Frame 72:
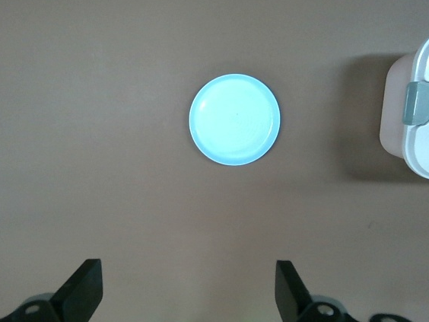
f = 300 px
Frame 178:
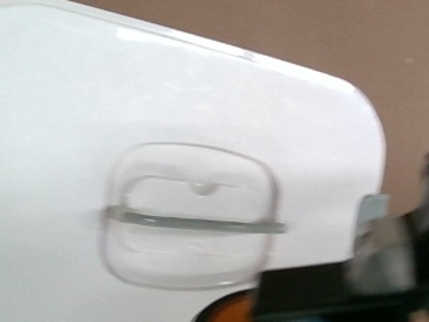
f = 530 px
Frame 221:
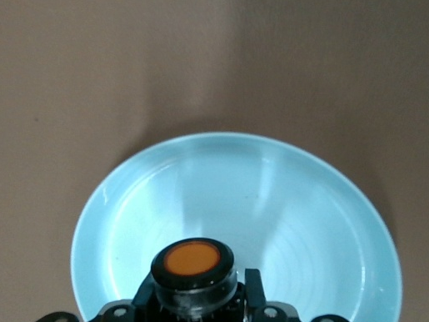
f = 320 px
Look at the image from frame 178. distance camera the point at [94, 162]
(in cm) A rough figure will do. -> 33 centimetres
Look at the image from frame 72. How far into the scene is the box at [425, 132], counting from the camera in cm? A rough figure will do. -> 46 centimetres
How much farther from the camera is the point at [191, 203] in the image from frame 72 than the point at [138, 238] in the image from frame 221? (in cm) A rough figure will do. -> 47 centimetres
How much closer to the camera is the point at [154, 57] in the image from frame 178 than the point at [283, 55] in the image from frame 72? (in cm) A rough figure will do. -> 25 centimetres
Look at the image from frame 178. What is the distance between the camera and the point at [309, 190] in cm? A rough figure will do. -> 40 centimetres
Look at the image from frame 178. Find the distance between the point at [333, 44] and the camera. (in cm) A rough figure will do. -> 59 centimetres
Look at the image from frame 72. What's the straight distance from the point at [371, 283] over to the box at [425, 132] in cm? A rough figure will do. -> 38 centimetres
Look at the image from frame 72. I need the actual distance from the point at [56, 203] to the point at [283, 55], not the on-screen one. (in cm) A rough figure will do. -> 60 centimetres
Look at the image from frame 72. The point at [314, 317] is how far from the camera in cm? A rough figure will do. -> 10 centimetres
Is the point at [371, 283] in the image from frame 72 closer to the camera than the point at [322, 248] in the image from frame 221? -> no
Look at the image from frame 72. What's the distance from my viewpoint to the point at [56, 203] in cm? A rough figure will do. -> 67 centimetres
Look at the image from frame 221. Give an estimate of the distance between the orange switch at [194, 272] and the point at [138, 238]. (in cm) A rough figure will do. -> 8 centimetres
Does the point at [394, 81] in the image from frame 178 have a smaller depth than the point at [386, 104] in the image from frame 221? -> no
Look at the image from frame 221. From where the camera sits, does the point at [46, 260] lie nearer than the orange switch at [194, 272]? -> no
